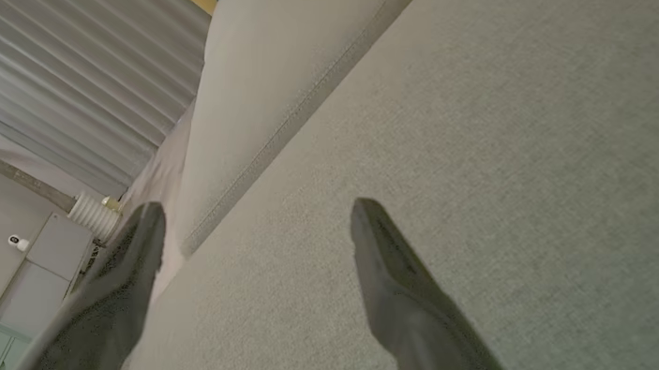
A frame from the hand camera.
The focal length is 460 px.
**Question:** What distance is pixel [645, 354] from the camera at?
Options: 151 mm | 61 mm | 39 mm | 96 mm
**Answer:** 151 mm

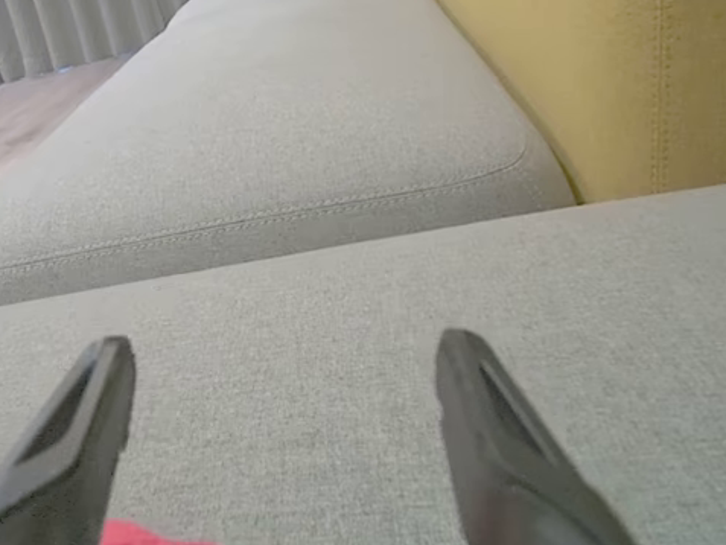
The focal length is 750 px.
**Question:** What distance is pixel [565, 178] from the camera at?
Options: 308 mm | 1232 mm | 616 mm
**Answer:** 616 mm

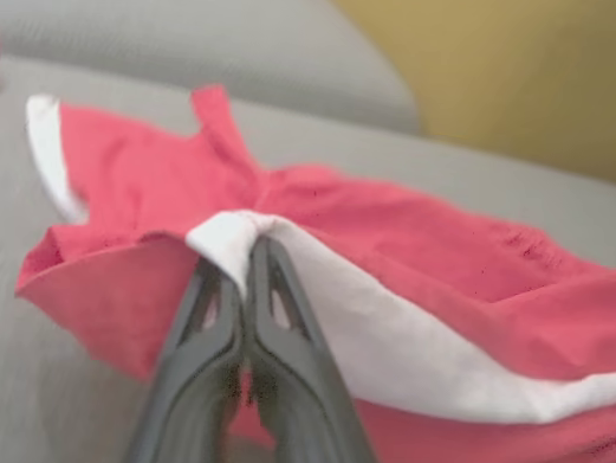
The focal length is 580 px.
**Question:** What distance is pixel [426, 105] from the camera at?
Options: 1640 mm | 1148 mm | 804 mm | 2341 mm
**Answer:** 804 mm

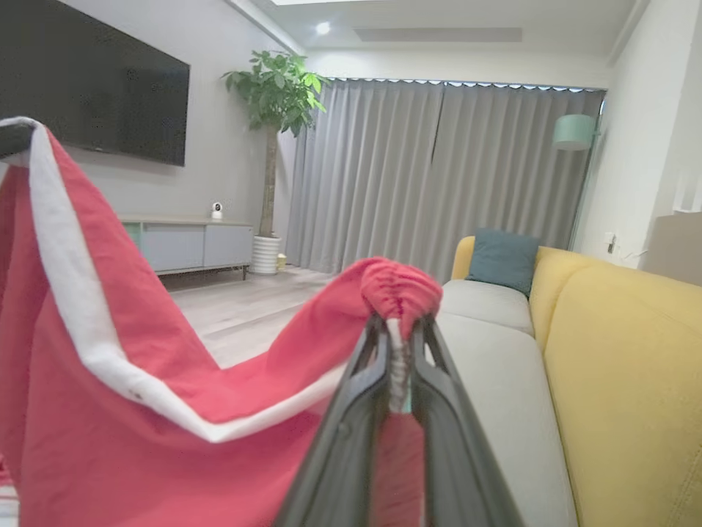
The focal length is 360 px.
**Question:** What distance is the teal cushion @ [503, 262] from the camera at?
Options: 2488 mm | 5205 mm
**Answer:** 2488 mm

